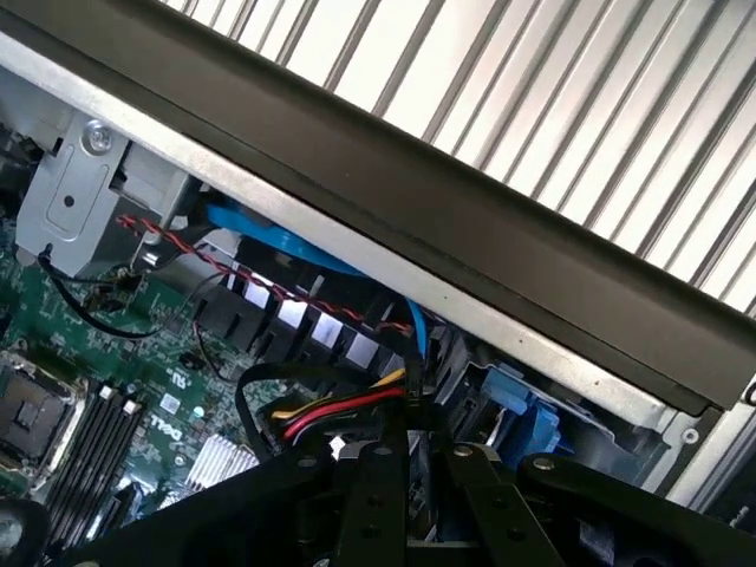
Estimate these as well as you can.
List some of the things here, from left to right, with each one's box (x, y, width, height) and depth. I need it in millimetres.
- green circuit board: [0, 249, 284, 265], 339 mm
- silver metal bracket: [17, 113, 116, 163], 248 mm
- black cable: [38, 255, 185, 85], 272 mm
- black RAM slot: [46, 386, 95, 166], 351 mm
- ribbed metal panel: [167, 0, 589, 315], 303 mm
- silver heat sink: [185, 435, 73, 56], 331 mm
- blue flat cable: [207, 204, 221, 155], 181 mm
- blue plastic latch: [482, 367, 51, 49], 170 mm
- blue plastic latch: [498, 400, 63, 69], 190 mm

